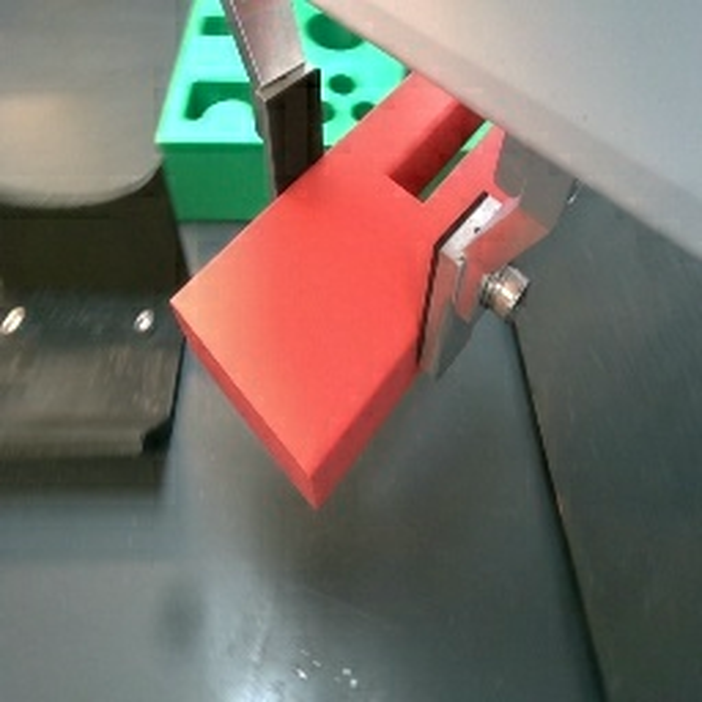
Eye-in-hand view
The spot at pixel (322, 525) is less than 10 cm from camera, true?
Nope.
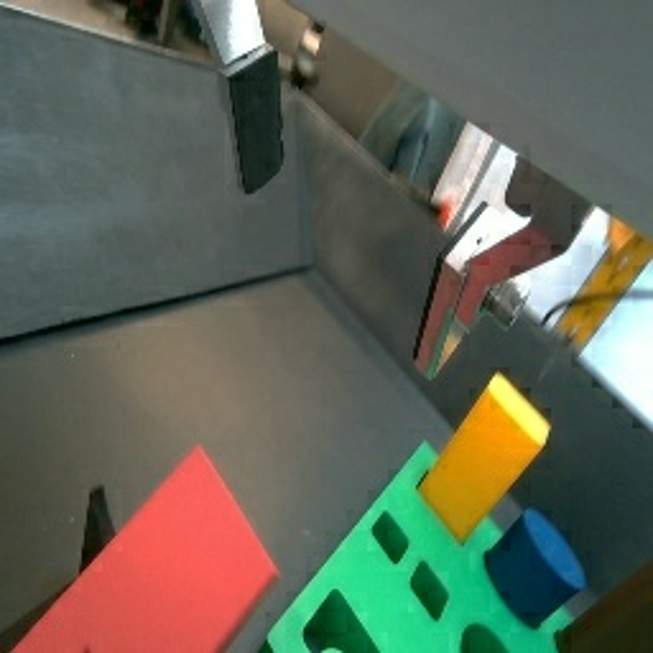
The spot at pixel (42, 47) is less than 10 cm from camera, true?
Nope.
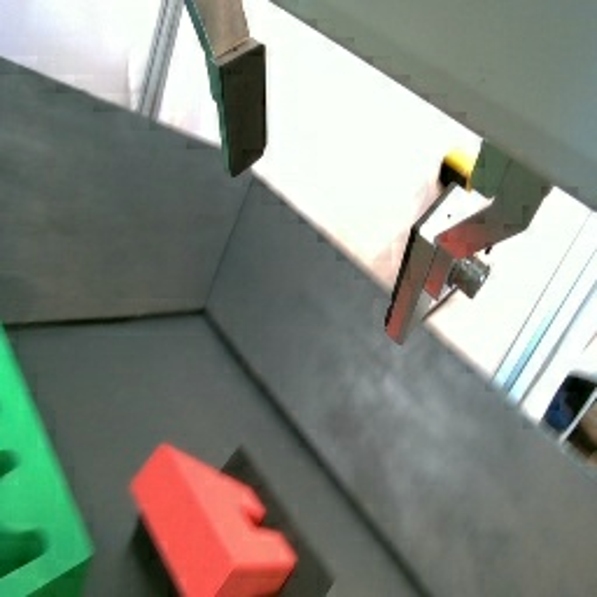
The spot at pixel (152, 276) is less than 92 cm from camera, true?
Yep.
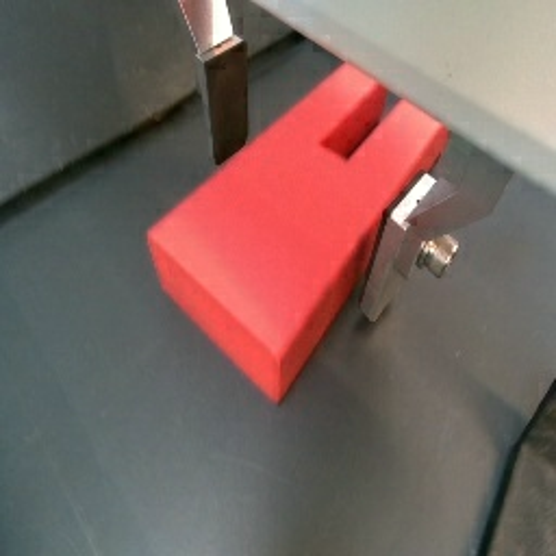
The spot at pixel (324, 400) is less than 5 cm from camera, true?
Nope.
